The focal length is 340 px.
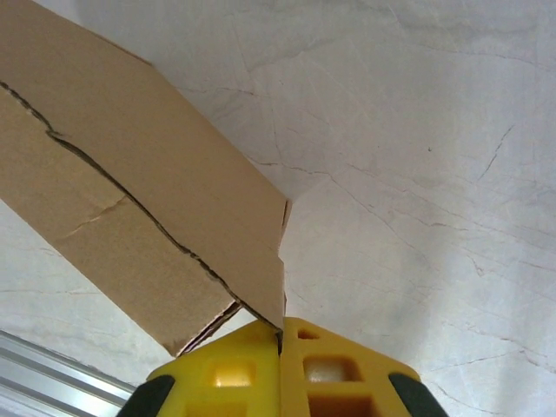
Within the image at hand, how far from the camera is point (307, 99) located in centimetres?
25.4

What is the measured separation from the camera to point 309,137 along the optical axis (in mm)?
259

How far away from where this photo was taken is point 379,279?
10.85 inches

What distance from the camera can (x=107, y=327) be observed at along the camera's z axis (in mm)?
302

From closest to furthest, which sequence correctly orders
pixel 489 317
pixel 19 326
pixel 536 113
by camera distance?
pixel 536 113, pixel 489 317, pixel 19 326

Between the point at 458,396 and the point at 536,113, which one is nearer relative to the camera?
the point at 536,113

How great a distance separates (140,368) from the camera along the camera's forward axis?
30.7 cm

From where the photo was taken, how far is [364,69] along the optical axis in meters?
0.25

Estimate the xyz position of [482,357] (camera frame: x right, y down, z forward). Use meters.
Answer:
(0.174, 0.123, 0.281)

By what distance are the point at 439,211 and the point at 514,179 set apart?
5.9cm

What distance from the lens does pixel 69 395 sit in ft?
1.04

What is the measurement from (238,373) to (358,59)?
0.774 ft

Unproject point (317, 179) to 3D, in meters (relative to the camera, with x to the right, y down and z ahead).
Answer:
(0.034, -0.023, 0.264)

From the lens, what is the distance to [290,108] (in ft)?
0.84

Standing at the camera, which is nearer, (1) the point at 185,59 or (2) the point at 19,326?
(1) the point at 185,59

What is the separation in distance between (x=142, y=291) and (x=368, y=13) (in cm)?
23.6

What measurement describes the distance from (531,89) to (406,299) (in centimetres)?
18.0

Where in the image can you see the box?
(148, 200)
